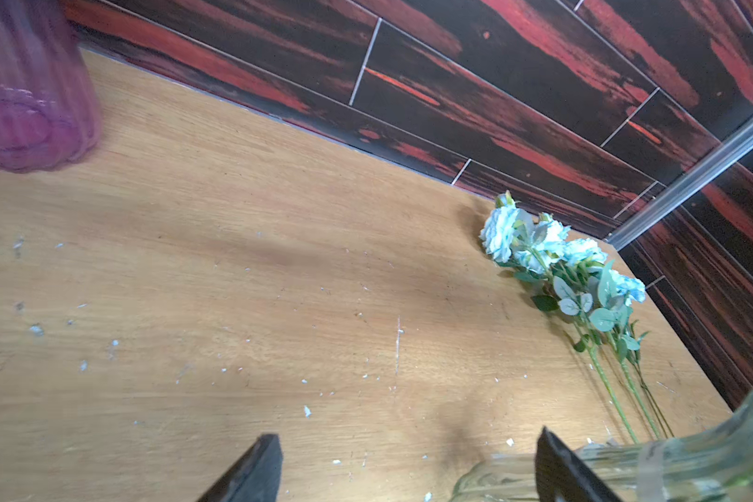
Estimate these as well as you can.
the move, not forward, that aims the claw at the purple vase seen at (35, 97)? Report lengths in cm. Use a full sentence.
Answer: Aiming the tool tip at the purple vase seen at (35, 97) without moving forward requires 25.1 cm to the left and 9.1 cm up.
With 7 cm more along my pointing direction, would I still be short of the purple vase seen at (35, 97)?
Answer: Yes
